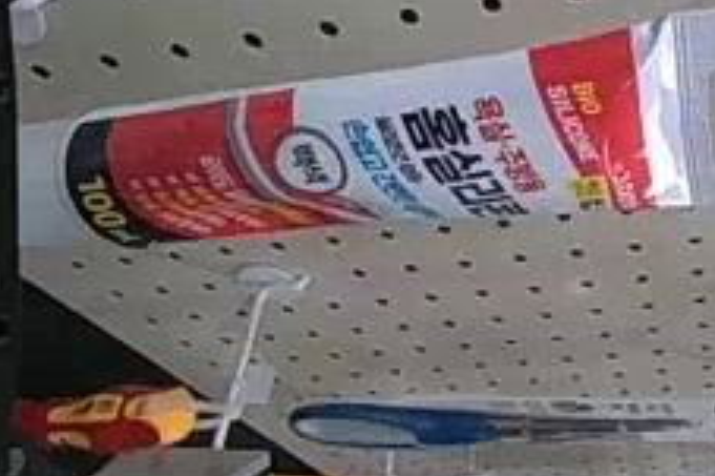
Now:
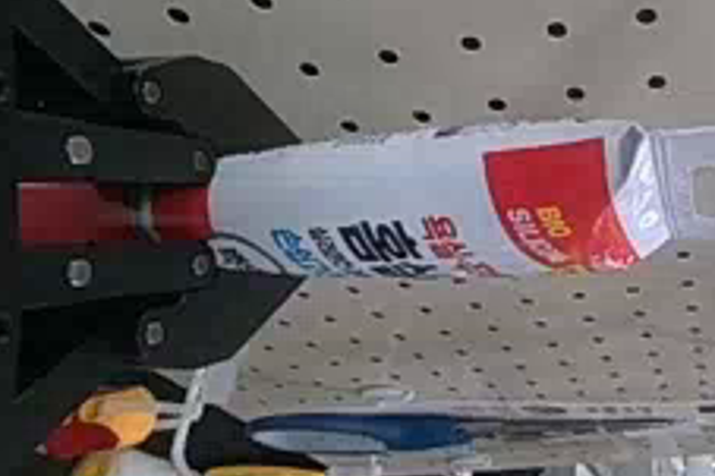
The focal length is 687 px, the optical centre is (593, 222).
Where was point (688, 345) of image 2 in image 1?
[697, 363]
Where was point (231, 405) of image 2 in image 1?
[256, 418]
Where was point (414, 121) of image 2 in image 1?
hidden
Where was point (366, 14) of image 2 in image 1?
[423, 42]
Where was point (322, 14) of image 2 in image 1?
[384, 41]
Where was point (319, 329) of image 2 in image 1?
[345, 340]
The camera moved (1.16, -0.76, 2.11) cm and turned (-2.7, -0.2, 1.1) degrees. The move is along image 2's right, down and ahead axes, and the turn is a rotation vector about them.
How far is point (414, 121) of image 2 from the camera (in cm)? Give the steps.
In image 1: hidden, so can't triangulate
Depth by eye: about 25.4 cm
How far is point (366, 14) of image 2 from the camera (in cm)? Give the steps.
In image 1: (423, 42)
Lens distortion: small
With the camera's turn undone = (423, 42) rotated by (2.7, 0.2, -1.1) degrees = (419, 10)
Parallax in x = 419 - 366 = 53 px
Pixels from centre = 419 - 593 = -174 px
Depth = (focal length * move right - pixels from centre * move ahead) / parallax = (687 * 1.16 - (-174) * 2.11) / 53 = (796.92 - (-367.14)) / 53 = 1164.06 / 53 = 22.0 cm
